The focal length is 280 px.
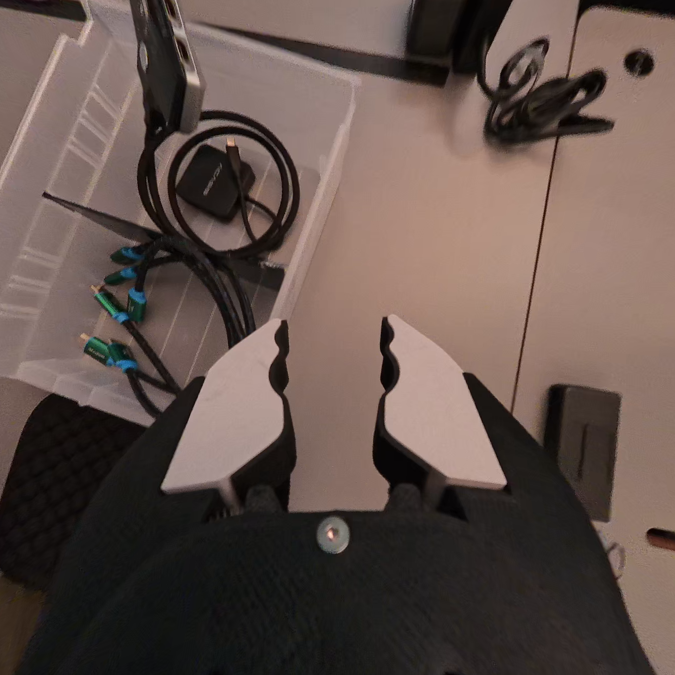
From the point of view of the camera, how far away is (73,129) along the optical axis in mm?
220

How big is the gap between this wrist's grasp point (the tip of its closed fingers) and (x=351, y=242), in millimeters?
172

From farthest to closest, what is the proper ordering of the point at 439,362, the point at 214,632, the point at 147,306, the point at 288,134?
the point at 147,306 > the point at 288,134 > the point at 439,362 > the point at 214,632

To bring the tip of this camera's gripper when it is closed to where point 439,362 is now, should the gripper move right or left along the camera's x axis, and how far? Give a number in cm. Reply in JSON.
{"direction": "right", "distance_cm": 3.7}

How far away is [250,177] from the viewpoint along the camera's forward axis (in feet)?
0.937

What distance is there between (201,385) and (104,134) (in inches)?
11.25

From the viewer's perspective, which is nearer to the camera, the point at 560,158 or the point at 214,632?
the point at 214,632

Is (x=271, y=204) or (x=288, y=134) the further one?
(x=271, y=204)

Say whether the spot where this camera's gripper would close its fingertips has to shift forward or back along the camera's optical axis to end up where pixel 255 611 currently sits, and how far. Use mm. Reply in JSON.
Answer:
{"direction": "back", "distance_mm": 103}

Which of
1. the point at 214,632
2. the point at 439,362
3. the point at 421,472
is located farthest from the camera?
the point at 439,362

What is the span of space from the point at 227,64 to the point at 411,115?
18.4 centimetres

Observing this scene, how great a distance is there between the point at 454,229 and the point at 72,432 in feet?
1.378

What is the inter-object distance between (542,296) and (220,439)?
0.345 meters

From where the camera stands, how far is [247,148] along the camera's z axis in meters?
0.299

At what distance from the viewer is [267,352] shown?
0.104m

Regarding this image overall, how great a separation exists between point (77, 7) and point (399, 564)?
0.567 meters

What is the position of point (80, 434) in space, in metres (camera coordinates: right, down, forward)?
(-0.240, 0.090, 0.265)

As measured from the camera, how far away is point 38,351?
0.802 feet

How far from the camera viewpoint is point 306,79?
0.205 meters

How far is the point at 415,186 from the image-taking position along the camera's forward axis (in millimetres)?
294

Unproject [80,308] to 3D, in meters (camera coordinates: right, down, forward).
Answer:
(-0.243, -0.027, 0.267)

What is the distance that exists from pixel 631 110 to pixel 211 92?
45.2 centimetres

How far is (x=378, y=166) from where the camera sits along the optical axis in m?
0.297

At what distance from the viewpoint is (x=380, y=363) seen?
28.2 cm

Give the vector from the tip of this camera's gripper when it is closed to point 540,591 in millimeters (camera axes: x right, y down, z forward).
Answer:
(32, 46, -101)

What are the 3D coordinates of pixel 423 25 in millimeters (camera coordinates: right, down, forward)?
(83, -299, 271)

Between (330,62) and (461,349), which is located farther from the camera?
(330,62)
